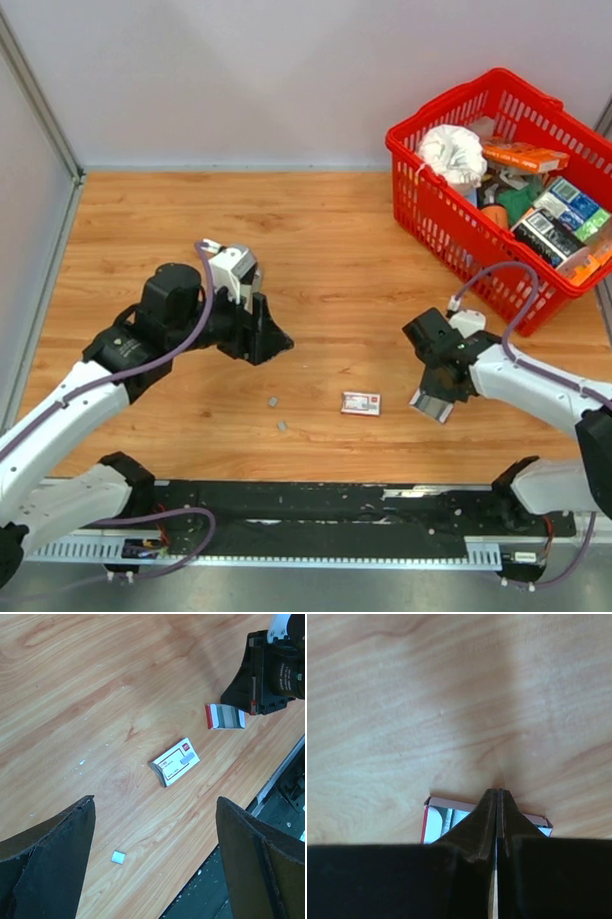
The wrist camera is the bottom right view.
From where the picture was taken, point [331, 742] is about 0.149 m away.
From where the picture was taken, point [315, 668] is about 0.134 m away.
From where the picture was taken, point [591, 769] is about 0.140 m away.
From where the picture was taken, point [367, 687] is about 0.135 m away.
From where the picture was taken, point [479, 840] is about 0.080 m away.
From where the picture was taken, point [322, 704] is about 0.141 m away.
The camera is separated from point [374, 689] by 0.135 m.
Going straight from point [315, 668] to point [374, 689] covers 0.027 m.
